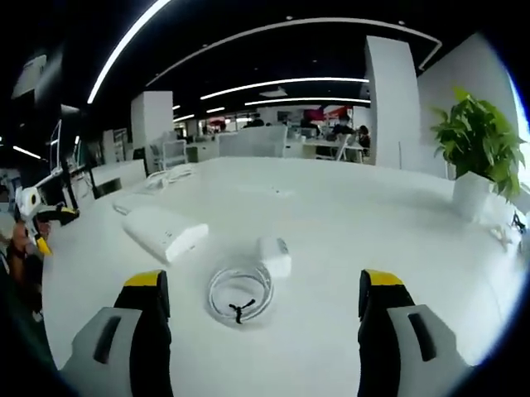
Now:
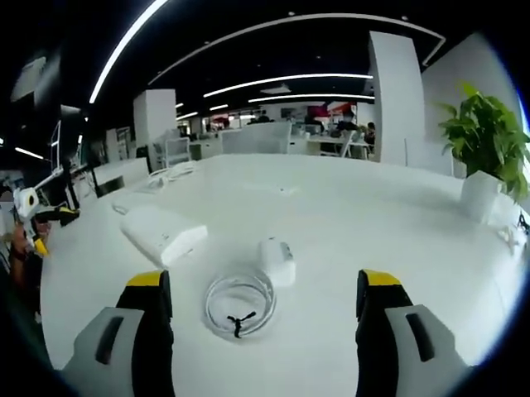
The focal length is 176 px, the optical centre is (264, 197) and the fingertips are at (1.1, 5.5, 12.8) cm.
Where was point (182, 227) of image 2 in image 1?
[184, 225]
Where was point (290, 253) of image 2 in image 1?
[285, 247]
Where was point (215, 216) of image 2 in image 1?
[214, 216]
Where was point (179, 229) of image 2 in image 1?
[181, 227]
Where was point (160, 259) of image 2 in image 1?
[164, 255]
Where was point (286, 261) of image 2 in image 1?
[282, 255]
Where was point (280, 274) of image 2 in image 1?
[277, 266]
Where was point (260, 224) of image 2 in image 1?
[257, 224]
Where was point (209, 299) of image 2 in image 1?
[213, 289]
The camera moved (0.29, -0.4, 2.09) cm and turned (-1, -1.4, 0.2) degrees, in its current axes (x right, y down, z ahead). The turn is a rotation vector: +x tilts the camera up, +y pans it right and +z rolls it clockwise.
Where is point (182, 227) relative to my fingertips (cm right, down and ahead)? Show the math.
Same point in image 1: (184, 225)
Lens distortion: small
Corrected for the turn = (184, 225) rotated by (1, 1.4, -0.2) degrees = (189, 222)
Disparity in x = 189 - 182 = 7 px, too small to triangulate
Depth ≈ 24.1 cm
Right of the camera ≈ -12.3 cm
Down from the camera ≈ 4.4 cm
Offset = (right, down, depth) - fingertips = (-12.3, 4.4, 24.1) - (1.1, 5.5, 12.8) = (-13.4, -1.1, 11.3) cm
Between the fingers? no
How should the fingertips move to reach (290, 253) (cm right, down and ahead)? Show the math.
Same point in image 1: (285, 247)
Lens distortion: small
Corrected for the turn = (285, 247) rotated by (1, 1.4, -0.2) degrees = (289, 244)
Disparity in y = 244 - 253 = -9 px, too small to triangulate
Depth ≈ 17.7 cm
Right of the camera ≈ 2.7 cm
Down from the camera ≈ 5.9 cm
Offset = (right, down, depth) - fingertips = (2.7, 5.9, 17.7) - (1.1, 5.5, 12.8) = (1.6, 0.4, 4.9) cm
Between the fingers? no
